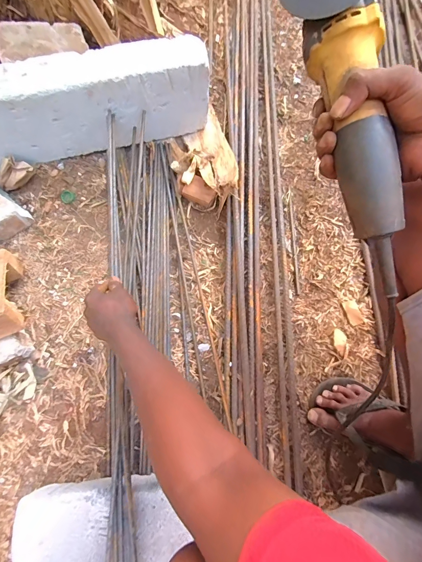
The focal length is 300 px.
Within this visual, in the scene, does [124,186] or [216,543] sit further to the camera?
[124,186]

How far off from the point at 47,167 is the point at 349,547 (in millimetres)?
946

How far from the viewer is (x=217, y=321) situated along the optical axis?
0.69 meters

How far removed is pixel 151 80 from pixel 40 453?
2.735 ft

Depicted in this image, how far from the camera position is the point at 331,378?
0.66 metres

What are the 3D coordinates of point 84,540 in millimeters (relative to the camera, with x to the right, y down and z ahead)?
(-202, 415, 486)

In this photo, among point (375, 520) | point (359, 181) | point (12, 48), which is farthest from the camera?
point (12, 48)

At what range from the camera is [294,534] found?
190 millimetres

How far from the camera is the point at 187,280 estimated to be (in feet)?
2.40

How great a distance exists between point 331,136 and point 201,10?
102.4cm

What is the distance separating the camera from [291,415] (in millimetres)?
638

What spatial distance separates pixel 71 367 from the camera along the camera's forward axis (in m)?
0.68

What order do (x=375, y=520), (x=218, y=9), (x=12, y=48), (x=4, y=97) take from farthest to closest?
(x=218, y=9), (x=12, y=48), (x=4, y=97), (x=375, y=520)

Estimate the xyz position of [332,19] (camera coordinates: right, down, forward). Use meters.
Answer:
(0.112, -0.241, 0.280)

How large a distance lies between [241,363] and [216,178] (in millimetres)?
445

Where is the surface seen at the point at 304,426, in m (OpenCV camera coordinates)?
(0.195, 0.304, 0.636)

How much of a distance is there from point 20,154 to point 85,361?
0.56 m

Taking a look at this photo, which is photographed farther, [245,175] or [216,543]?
[245,175]

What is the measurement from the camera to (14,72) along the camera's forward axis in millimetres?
655

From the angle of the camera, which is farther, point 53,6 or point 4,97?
point 53,6

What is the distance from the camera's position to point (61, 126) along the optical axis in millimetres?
738

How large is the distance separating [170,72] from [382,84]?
1.841 ft

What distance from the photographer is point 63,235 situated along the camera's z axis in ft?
2.54
